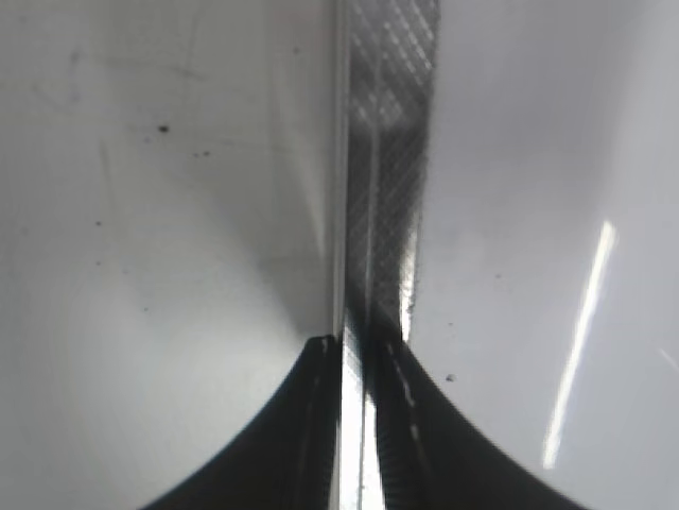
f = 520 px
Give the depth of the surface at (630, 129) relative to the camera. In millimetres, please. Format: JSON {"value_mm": 110}
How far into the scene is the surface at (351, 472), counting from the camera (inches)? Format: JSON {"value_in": 5.5}
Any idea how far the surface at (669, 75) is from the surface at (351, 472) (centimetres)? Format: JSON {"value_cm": 11.9}
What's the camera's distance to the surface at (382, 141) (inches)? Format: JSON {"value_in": 4.1}
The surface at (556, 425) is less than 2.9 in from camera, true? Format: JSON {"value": false}
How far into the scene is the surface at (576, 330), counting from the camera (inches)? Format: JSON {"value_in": 5.2}
